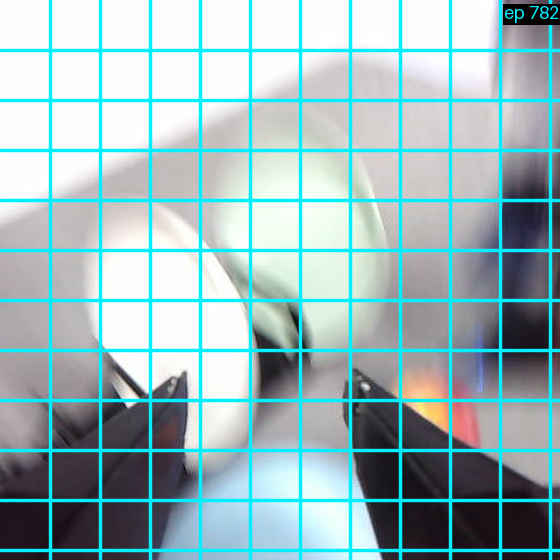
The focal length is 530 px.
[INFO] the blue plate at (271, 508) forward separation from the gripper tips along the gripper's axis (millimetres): 236
